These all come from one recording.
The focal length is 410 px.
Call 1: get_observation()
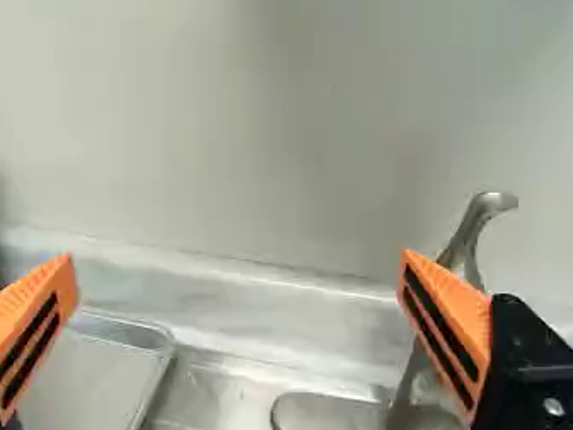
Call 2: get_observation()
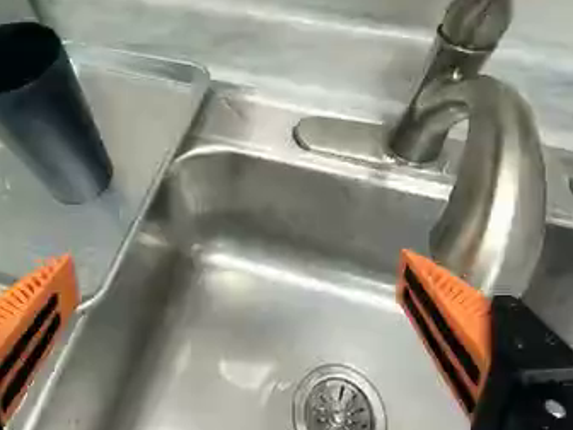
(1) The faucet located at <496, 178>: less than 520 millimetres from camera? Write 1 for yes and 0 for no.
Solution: 1
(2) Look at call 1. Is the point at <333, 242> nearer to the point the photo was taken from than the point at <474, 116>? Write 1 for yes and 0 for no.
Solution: 0
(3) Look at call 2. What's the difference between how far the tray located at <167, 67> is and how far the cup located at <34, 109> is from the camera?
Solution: 210 millimetres
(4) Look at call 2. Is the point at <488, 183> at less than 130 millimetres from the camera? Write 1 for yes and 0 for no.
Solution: 0
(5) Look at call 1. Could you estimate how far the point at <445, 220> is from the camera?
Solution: 414 millimetres
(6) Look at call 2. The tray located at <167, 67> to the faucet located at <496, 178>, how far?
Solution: 414 millimetres
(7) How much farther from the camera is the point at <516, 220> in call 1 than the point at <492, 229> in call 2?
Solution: 189 millimetres
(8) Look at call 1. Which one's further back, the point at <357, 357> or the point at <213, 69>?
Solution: the point at <357, 357>
